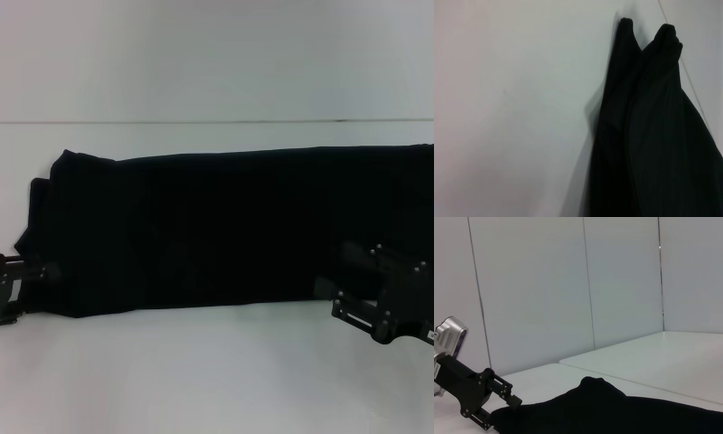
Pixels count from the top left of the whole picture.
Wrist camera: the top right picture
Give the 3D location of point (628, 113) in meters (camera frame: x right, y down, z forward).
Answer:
(0.041, 0.002, 0.212)

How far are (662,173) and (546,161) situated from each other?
0.520ft

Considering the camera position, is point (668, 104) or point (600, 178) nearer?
point (600, 178)

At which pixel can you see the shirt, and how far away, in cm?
(651, 135), 25.5 cm

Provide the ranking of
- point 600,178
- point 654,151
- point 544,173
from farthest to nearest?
point 654,151 > point 600,178 > point 544,173

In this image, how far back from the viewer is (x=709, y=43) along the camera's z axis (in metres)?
0.607

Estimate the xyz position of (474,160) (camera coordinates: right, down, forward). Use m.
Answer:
(-0.043, 0.022, 0.119)

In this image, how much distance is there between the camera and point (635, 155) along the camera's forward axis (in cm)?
22.5

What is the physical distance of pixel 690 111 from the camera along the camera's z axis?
0.351m

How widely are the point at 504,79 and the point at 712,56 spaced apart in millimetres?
606

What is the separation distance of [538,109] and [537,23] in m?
0.050

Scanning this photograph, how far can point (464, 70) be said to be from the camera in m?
0.119

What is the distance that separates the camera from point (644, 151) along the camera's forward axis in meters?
0.243

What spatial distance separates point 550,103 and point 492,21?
0.055 m

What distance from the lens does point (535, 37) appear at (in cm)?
15.7

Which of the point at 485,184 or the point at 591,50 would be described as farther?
the point at 591,50

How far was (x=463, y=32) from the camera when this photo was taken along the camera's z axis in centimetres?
12.0

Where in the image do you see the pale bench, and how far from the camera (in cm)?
(501, 113), 13.3 cm

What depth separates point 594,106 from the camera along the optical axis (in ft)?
0.670
